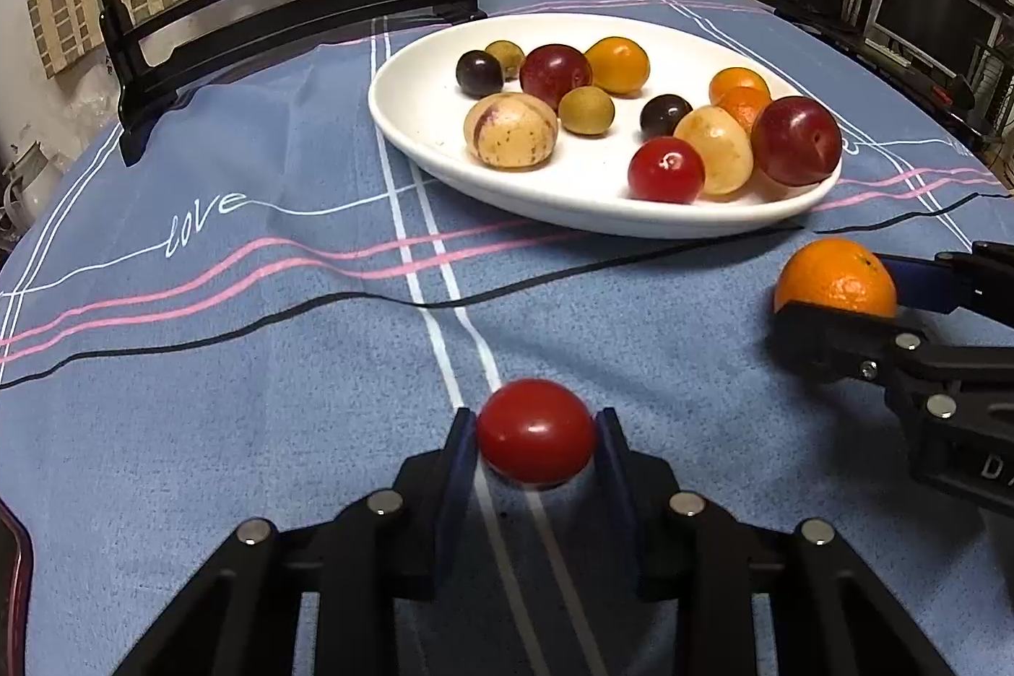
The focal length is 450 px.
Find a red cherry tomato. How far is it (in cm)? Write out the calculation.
Pixel: (536, 431)
Opposite edges: (477, 433), (595, 433)
Apparent size = 595 - 477 = 118 px
Physical size ~ 3.0 cm
Depth = focal length * physical size / apparent size = 450 * 3.0 / 118 = 11.4 cm
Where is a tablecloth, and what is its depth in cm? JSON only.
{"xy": [209, 354], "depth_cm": 13.7}
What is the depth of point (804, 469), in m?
0.115
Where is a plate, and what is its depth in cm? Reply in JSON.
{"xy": [419, 115], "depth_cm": 21.3}
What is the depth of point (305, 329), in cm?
14.1
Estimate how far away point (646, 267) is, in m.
0.163
